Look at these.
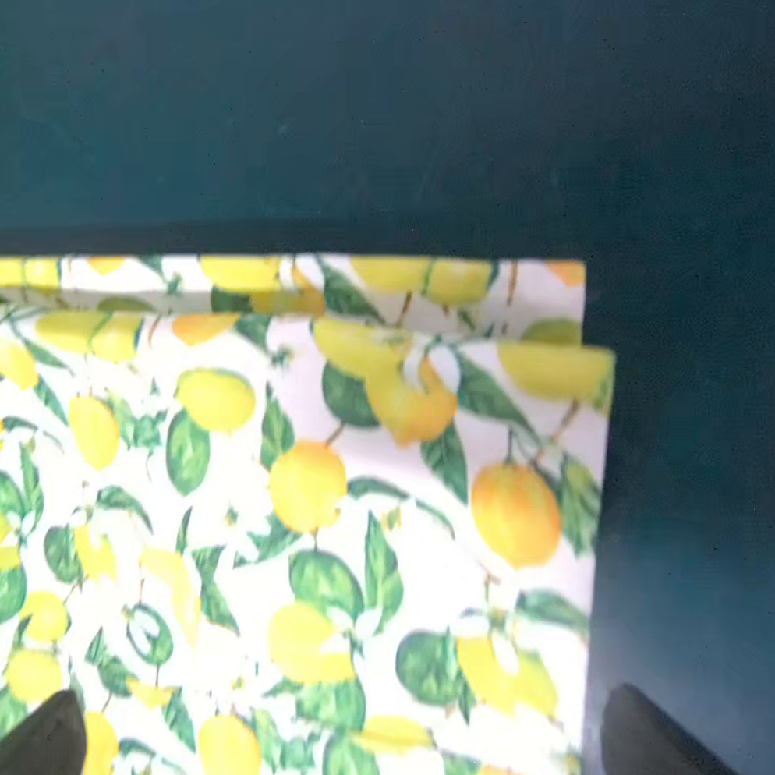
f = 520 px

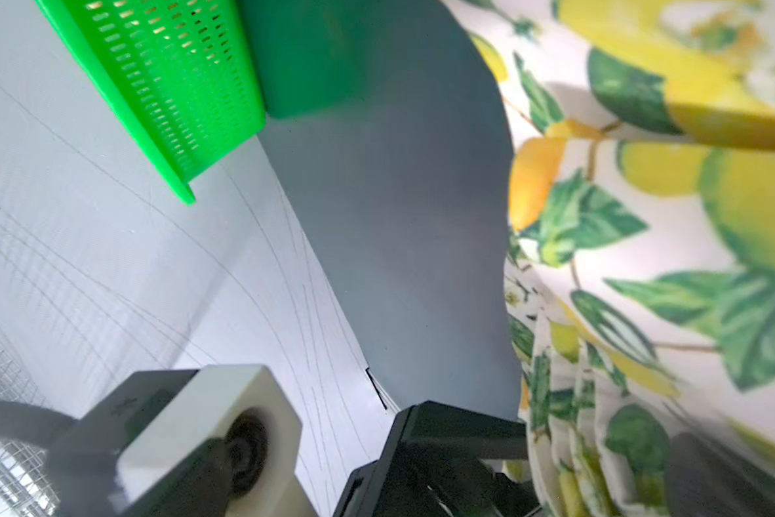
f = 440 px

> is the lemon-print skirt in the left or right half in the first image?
left
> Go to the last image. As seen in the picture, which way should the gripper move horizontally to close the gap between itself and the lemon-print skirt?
right
